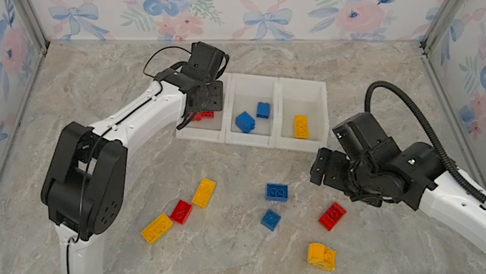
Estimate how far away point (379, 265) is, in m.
0.836
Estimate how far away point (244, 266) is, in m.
0.831
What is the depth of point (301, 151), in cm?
99.5
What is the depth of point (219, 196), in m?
0.926
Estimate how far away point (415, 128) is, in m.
1.045
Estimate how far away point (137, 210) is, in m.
0.903
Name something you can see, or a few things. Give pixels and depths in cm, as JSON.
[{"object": "yellow curved lego brick", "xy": [302, 125], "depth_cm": 102.7}, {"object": "blue flat lego brick", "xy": [275, 192], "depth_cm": 91.4}, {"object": "yellow arched lego brick", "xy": [319, 255], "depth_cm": 80.7}, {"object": "yellow lego brick", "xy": [152, 233], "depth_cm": 85.6}, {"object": "small blue lego cube", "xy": [271, 220], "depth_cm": 87.3}, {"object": "yellow lego brick", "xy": [204, 193], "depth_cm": 91.1}]
